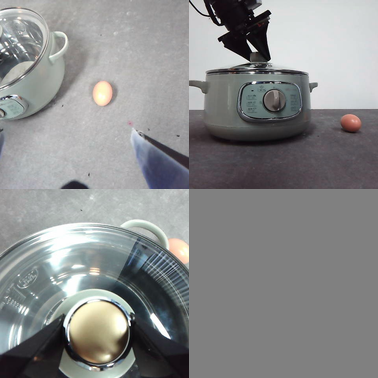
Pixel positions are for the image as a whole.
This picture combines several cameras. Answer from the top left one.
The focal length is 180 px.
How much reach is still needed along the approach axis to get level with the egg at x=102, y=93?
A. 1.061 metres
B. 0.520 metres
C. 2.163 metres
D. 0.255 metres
D. 0.255 metres
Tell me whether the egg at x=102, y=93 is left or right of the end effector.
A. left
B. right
B. right
